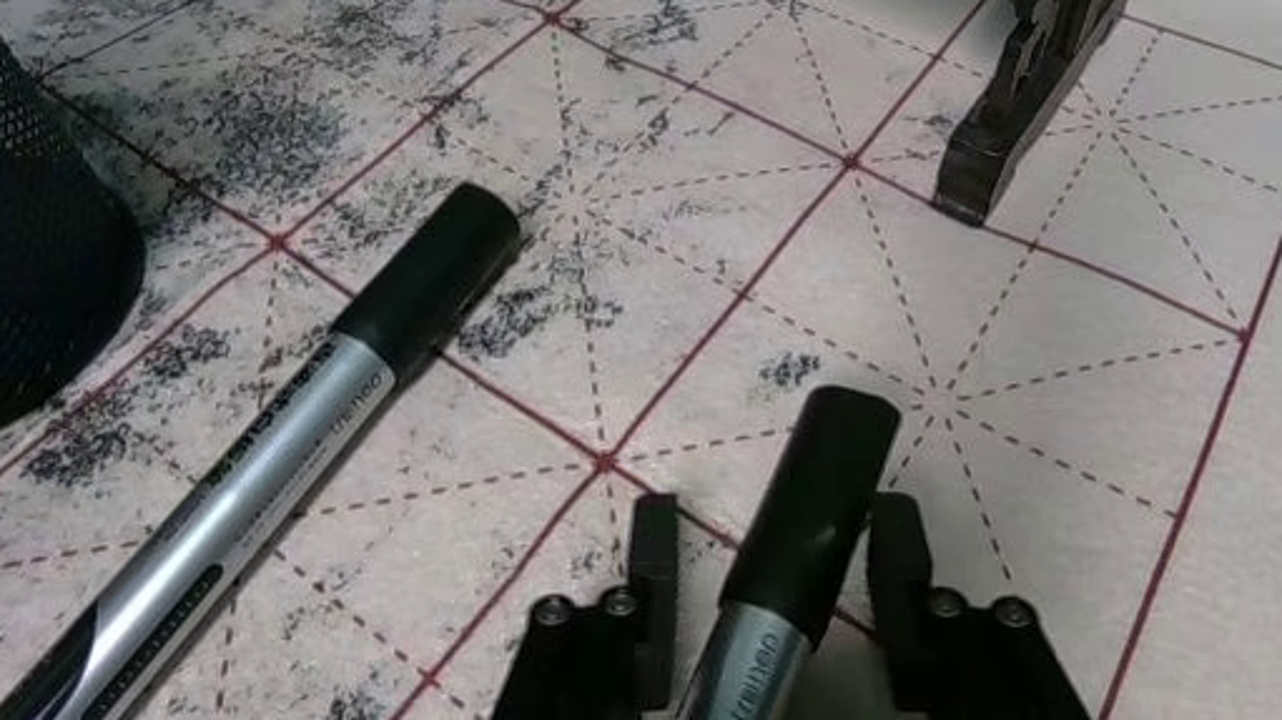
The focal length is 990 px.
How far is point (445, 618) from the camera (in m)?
0.178
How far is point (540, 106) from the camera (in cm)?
26.5
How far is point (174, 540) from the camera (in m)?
0.172
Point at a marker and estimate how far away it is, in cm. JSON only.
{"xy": [58, 718], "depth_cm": 15.4}
